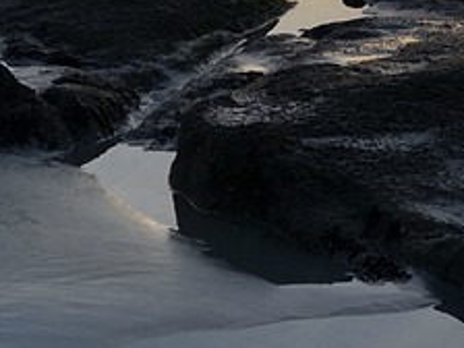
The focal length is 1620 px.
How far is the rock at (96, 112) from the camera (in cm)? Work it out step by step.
Endpoints: (42, 98), (139, 98)
Physical span ≈ 30.0 cm
Apparent span = 139 − 42 = 97 px
Distance = focal length × physical span / apparent span = 1620 × 30.0 / 97 = 501.0 cm
